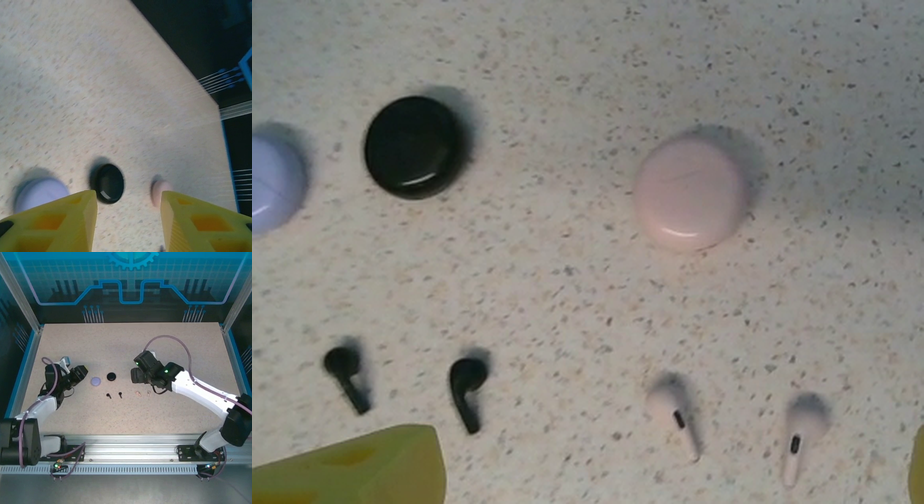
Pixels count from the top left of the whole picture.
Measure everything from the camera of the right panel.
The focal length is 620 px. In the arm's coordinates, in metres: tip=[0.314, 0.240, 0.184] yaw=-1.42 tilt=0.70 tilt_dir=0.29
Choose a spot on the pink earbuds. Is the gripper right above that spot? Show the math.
Pink earbuds: at (674, 413)
Going straight down, the gripper lands at: (723, 403)
Gap right in the image ≈ -0.019 m
Gap up in the image ≈ -0.002 m
Image right, in the arm's axes = (cos(yaw), sin(yaw)) = (cos(-1.42), sin(-1.42)) = (0.150, -0.989)
Image up, in the arm's axes = (-sin(yaw), cos(yaw)) = (0.989, 0.150)
Move = gap right * image right + gap up * image up = -0.019 * (0.150, -0.989) + (-0.002) * (0.989, 0.150) = (-0.005, 0.018) m
Goal = tip + move = (0.314, 0.240) + (-0.005, 0.018) = (0.309, 0.258) m
Distance to move = sqrt((-0.005)^2 + 0.018^2) = 0.019 m
Lined up (within 0.02 m)? 0.019 < 0.02, so yes
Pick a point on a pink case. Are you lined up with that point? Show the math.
Pink case: at (691, 191)
Going straight down, the gripper lands at: (723, 403)
Gap right in the image ≈ -0.010 m
Gap up in the image ≈ 0.087 m
Image right, in the arm's axes = (cos(yaw), sin(yaw)) = (cos(-1.42), sin(-1.42)) = (0.150, -0.989)
Image up, in the arm's axes = (-sin(yaw), cos(yaw)) = (0.989, 0.150)
Move = gap right * image right + gap up * image up = -0.010 * (0.150, -0.989) + 0.087 * (0.989, 0.150) = (0.085, 0.023) m
Goal = tip + move = (0.314, 0.240) + (0.085, 0.023) = (0.399, 0.263) m
Distance to move = sqrt(0.085^2 + 0.023^2) = 0.088 m
Lined up (within 0.02 m)? 0.088 >= 0.02, so no
